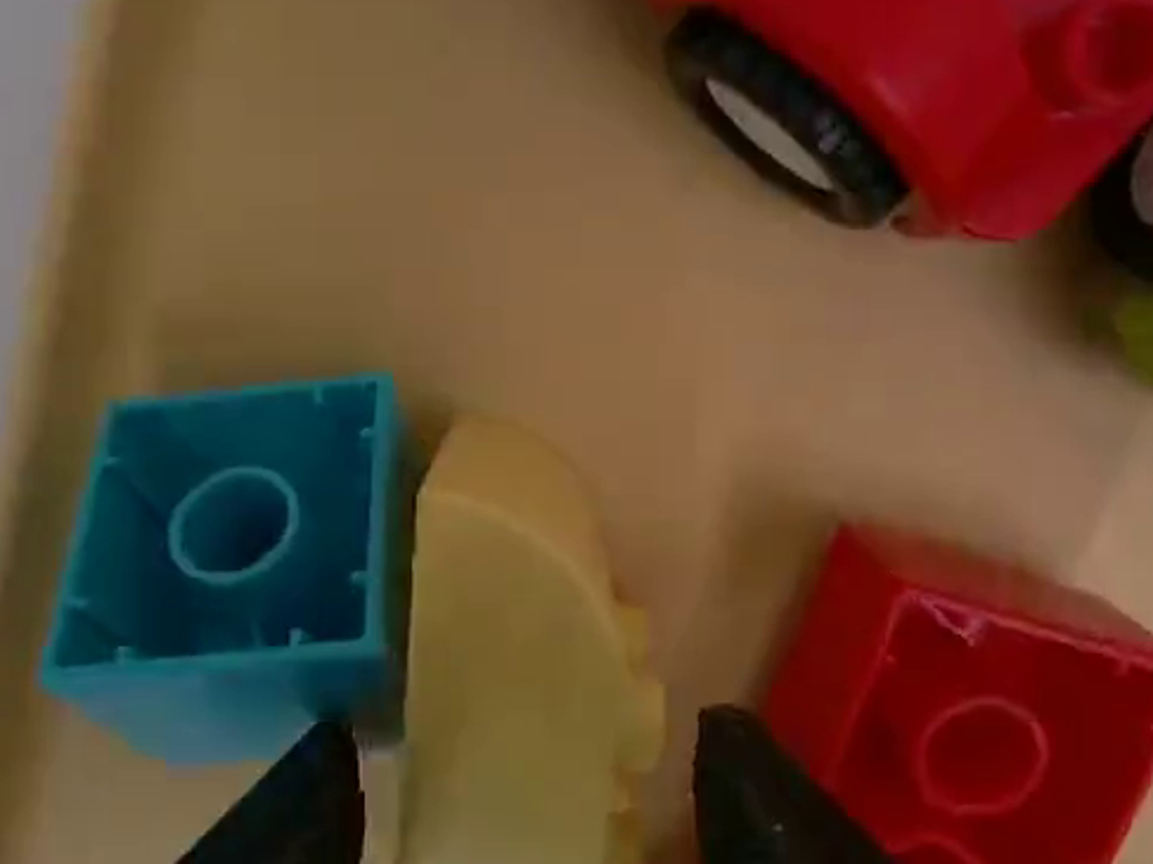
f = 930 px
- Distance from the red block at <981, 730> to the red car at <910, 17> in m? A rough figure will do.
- 0.07 m
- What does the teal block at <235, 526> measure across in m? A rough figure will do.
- 0.03 m
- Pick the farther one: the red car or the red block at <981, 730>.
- The red block
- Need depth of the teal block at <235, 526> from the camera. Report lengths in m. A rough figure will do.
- 0.09 m
